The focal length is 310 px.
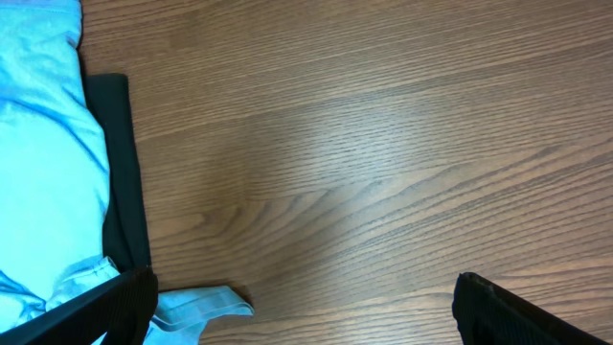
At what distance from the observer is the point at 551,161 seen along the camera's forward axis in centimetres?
32.0

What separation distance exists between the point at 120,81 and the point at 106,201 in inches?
4.87

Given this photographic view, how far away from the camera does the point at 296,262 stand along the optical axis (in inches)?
12.67

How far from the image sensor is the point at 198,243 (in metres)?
0.323

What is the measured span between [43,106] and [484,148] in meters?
0.446

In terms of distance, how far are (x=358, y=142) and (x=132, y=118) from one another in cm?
23.9

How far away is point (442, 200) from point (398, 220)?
4.9cm

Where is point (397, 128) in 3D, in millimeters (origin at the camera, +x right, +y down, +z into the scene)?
(94, -46, 322)

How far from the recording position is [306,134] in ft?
1.062

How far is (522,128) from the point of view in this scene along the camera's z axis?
0.321 m

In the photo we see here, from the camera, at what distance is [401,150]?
322 mm

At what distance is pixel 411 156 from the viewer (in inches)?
12.67

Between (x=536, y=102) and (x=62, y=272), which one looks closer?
(x=62, y=272)

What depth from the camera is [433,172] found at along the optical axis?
12.65 inches

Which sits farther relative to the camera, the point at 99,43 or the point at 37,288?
the point at 99,43

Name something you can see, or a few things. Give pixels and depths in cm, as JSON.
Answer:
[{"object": "light blue garment", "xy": [43, 144], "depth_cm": 30.0}, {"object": "narrow light blue strip", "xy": [207, 306], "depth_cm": 30.8}]

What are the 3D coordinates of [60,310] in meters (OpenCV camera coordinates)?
(-0.052, 0.029, 0.065)
